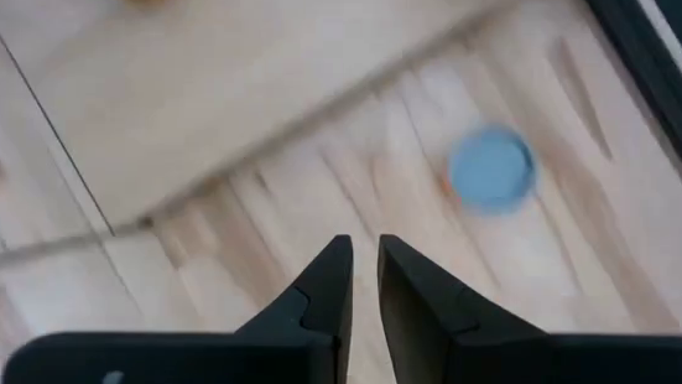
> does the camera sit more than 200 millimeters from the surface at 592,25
Yes.
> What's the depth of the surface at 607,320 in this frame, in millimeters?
330 millimeters.
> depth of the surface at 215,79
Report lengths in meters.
0.286 meters.
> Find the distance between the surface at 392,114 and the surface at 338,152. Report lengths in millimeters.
54 millimeters.
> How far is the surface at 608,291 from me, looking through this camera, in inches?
13.0 inches.
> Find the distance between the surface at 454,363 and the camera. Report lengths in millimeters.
58 millimeters.
